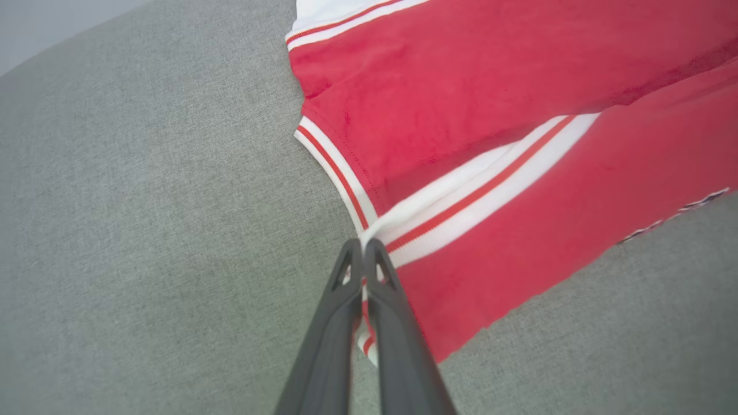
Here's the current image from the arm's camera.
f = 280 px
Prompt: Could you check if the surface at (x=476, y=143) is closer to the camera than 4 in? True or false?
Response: false

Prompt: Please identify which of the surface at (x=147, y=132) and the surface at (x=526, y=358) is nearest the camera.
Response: the surface at (x=526, y=358)

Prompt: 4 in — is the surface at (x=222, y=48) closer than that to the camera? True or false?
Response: false

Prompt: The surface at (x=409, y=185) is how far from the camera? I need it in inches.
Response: 7.0 in

